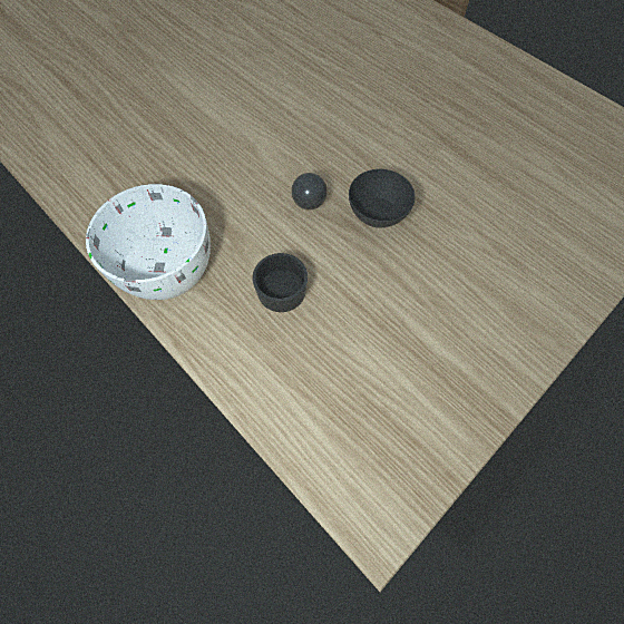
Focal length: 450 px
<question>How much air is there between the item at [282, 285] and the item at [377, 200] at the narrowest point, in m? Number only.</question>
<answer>0.117</answer>
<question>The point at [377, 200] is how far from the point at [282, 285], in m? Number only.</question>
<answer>0.218</answer>
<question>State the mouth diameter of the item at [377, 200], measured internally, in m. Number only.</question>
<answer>0.098</answer>
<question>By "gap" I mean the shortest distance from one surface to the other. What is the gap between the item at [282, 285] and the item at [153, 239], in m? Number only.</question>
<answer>0.067</answer>
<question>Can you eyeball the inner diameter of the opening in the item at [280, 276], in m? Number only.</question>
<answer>0.068</answer>
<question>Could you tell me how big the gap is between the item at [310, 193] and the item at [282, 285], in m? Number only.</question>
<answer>0.099</answer>
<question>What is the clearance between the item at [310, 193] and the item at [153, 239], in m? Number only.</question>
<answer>0.143</answer>
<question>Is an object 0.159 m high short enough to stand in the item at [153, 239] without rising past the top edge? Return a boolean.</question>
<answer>false</answer>
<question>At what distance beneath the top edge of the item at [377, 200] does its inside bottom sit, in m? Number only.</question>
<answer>0.042</answer>
